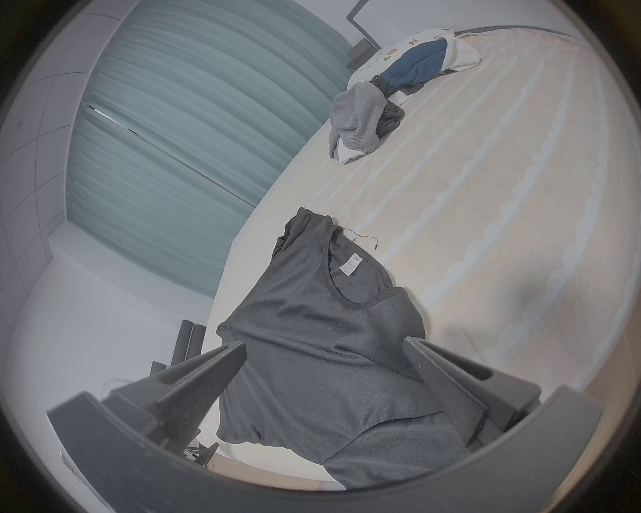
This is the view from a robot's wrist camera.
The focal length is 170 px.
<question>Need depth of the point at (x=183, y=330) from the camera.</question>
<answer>Around 173.6 cm.</answer>
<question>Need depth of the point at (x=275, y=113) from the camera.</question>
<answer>Around 112.2 cm.</answer>
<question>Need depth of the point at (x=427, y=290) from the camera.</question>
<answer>Around 15.0 cm.</answer>
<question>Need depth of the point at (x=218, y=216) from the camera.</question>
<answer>Around 156.4 cm.</answer>
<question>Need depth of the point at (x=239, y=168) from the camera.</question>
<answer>Around 134.2 cm.</answer>
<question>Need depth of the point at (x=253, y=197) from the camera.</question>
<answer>Around 153.4 cm.</answer>
